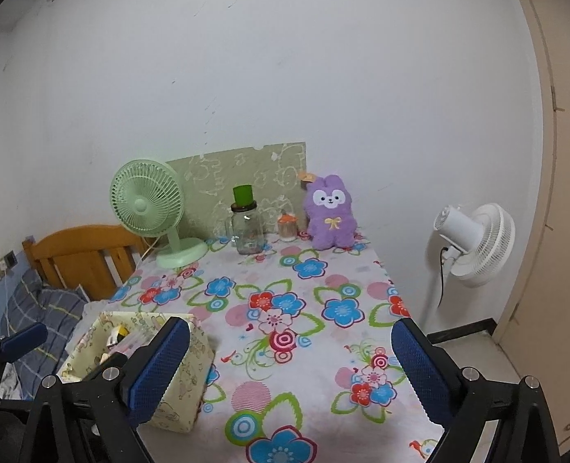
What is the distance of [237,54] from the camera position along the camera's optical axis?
0.61 meters

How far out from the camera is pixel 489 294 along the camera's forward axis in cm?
94.9

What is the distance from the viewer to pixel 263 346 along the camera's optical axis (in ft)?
1.29

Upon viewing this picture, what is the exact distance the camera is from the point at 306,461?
0.662 ft

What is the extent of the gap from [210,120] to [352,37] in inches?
19.93

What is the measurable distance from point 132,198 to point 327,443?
64.0 centimetres

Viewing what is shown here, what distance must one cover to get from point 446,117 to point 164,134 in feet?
3.06

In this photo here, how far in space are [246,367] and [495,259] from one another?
2.268 feet

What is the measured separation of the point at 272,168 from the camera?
0.76 m

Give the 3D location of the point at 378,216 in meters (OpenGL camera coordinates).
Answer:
(0.312, 0.053, -0.806)

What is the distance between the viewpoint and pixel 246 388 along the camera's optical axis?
1.036ft

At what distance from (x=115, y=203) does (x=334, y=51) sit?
0.75 m

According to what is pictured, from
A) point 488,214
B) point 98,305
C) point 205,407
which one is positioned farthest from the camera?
point 98,305

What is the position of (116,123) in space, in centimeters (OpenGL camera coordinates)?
(-58.3, 38.7, -67.9)

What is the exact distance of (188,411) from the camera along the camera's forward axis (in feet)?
0.81

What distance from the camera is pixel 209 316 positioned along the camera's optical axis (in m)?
0.48

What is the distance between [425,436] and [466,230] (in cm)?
61.9

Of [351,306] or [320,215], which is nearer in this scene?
[351,306]

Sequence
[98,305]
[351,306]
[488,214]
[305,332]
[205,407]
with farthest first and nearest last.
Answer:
[98,305], [488,214], [351,306], [305,332], [205,407]

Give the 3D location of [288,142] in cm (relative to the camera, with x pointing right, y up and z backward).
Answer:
(0.9, 26.7, -72.5)

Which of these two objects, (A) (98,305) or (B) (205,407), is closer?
(B) (205,407)

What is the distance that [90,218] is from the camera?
80.9cm

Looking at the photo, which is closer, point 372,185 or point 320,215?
point 320,215
